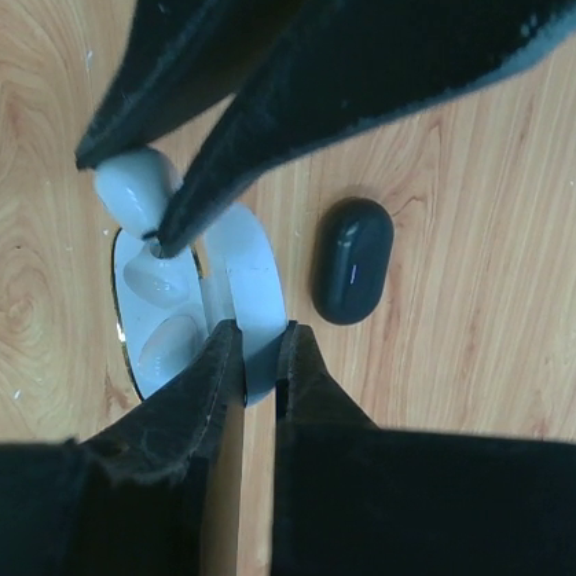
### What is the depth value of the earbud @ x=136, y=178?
I'd say 10.6 centimeters.

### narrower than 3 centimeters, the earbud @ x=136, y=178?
yes

